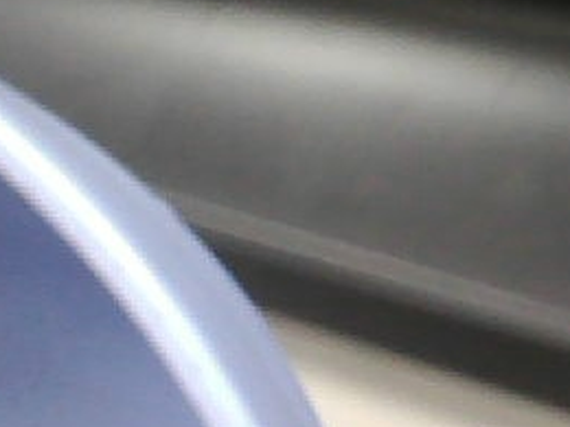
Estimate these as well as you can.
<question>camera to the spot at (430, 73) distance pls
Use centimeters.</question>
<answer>29.5 centimeters</answer>
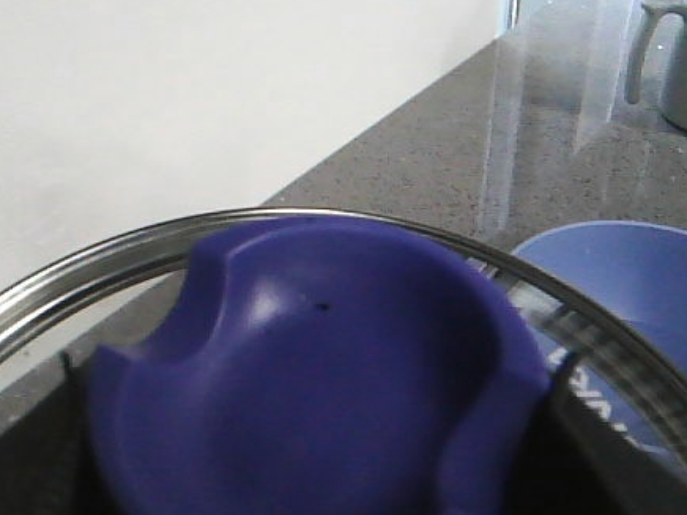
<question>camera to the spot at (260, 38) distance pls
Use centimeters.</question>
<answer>47.6 centimeters</answer>
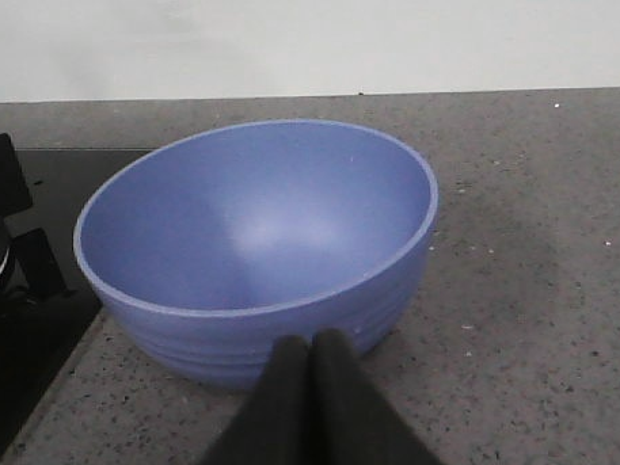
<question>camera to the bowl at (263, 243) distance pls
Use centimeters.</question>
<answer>34.6 centimeters</answer>
